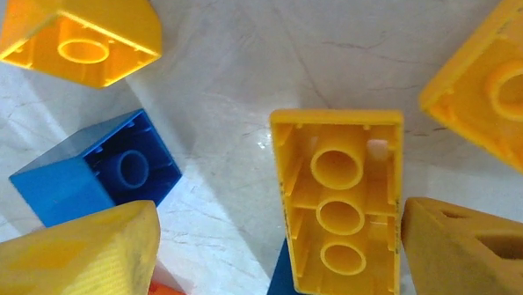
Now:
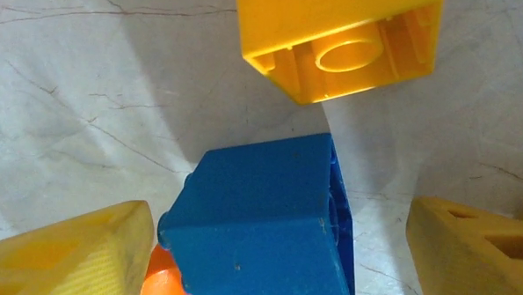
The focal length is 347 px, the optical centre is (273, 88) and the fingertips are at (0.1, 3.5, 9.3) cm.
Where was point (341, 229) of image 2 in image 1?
[158, 180]
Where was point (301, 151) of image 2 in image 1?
[117, 122]
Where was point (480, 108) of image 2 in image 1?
[225, 79]
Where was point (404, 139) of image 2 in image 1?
[190, 109]
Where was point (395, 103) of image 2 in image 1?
[173, 82]
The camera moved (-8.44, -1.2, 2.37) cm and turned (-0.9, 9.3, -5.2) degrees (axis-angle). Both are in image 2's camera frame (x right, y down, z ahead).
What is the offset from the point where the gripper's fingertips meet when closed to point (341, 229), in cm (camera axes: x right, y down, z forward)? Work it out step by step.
Match in image 1: (158, 180)
Lens distortion: small
Without the rotation = (158, 180) rotated by (0.9, -9.3, 5.2) degrees = (84, 166)
Parallax in x = 84 − 341 = -257 px
Pixels from centre = 84 − 273 = -189 px
Depth = (focal length × move right − pixels from centre × move ahead) / parallax = (347 × (-8.44) − (-189) × 2.37) / (-257) = (-2928.68 − (-447.93)) / (-257) = -2480.75 / (-257) = 9.7 cm
Right of the camera = (x − centre x) × depth / focal length = (341 − 273) × 9.7 / 347 = 1.9 cm
Down from the camera = (y − centre y) × depth / focal length = (229 − 88) × 9.7 / 347 = 3.9 cm
From the fingertips = (right, down, depth) − fingertips = (1.9, 3.9, 9.7) − (0.1, 3.5, 9.3) = (1.8, 0.4, 0.4) cm
Between the fingers? yes
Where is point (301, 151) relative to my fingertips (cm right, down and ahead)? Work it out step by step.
Match in image 1: (117, 122)
Lens distortion: small
Without the rotation = (117, 122) rotated by (0.9, -9.3, 5.2) degrees = (41, 101)
Parallax in x = 41 − 301 = -260 px
Pixels from centre = 41 − 273 = -232 px
Depth = (focal length × move right − pixels from centre × move ahead) / parallax = (347 × (-8.44) − (-232) × 2.37) / (-260) = (-2928.68 − (-549.84)) / (-260) = -2378.84 / (-260) = 9.1 cm
Right of the camera = (x − centre x) × depth / focal length = (301 − 273) × 9.1 / 347 = 0.7 cm
Down from the camera = (y − centre y) × depth / focal length = (151 − 88) × 9.1 / 347 = 1.7 cm
From the fingertips = (right, down, depth) − fingertips = (0.7, 1.7, 9.1) − (0.1, 3.5, 9.3) = (0.6, -1.8, -0.2) cm
Between the fingers? maybe
